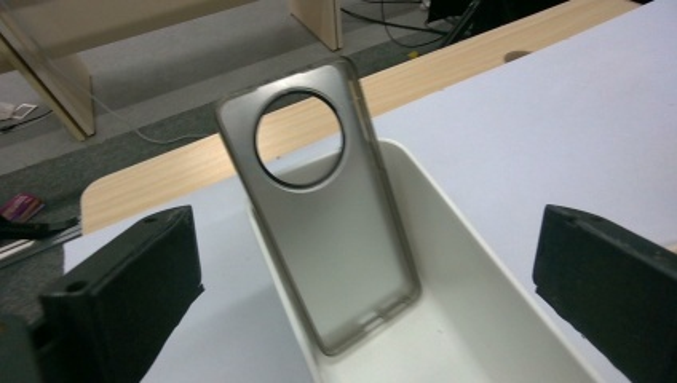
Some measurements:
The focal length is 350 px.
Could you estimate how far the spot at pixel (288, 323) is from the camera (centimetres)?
approximately 23.9 cm
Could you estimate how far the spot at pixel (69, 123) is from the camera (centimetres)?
approximately 140.0 cm
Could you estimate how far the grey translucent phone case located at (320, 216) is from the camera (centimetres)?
approximately 19.9 cm
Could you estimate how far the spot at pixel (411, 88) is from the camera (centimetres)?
approximately 43.2 cm
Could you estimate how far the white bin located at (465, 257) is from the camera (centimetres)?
approximately 17.5 cm
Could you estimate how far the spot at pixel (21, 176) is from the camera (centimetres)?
approximately 135.4 cm
